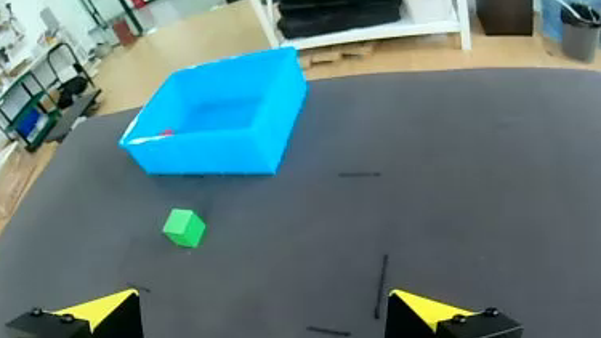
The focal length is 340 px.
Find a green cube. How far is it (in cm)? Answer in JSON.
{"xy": [181, 226], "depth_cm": 35.2}
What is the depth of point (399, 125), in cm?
36.7
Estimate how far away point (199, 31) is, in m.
3.09
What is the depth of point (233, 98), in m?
0.52
